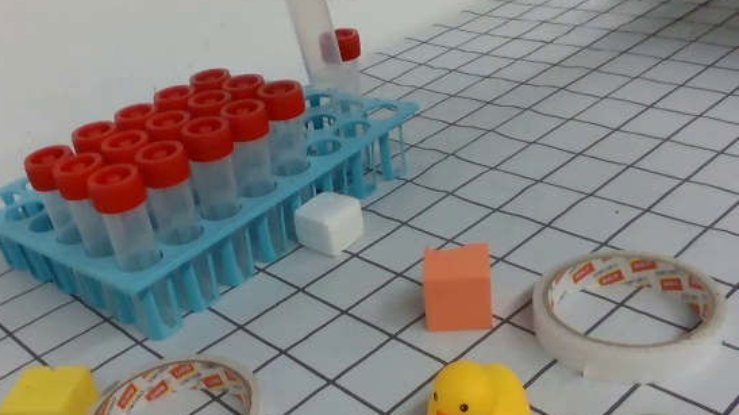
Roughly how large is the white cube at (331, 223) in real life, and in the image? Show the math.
Physical span ≈ 4.8 cm
Edges: (295, 223), (364, 223)
Apparent span = 364 − 295 = 69 px
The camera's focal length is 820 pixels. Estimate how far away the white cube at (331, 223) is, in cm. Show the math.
Distance from the camera = focal length × physical span / apparent span = 820 × 4.8 / 69 = 57.0 cm
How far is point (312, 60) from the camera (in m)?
0.608
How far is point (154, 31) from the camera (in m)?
0.723
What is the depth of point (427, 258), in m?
0.474
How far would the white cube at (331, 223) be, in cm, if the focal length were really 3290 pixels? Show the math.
Distance from the camera = focal length × physical span / apparent span = 3290 × 4.8 / 69 = 228.9 cm
